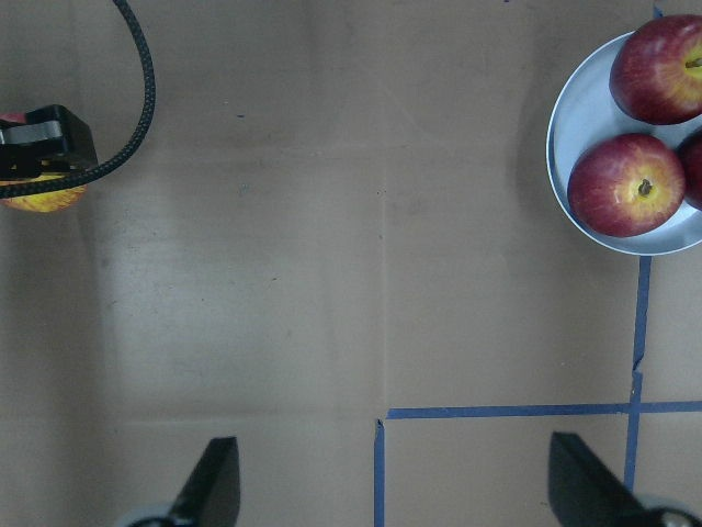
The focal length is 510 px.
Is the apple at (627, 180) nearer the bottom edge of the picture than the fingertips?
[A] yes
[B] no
B
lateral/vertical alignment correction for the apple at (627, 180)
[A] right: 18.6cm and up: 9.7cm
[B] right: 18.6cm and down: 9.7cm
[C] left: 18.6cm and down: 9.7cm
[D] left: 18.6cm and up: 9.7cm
A
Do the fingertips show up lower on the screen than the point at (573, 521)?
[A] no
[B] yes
A
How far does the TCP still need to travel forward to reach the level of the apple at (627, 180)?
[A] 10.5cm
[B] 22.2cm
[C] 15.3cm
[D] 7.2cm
B
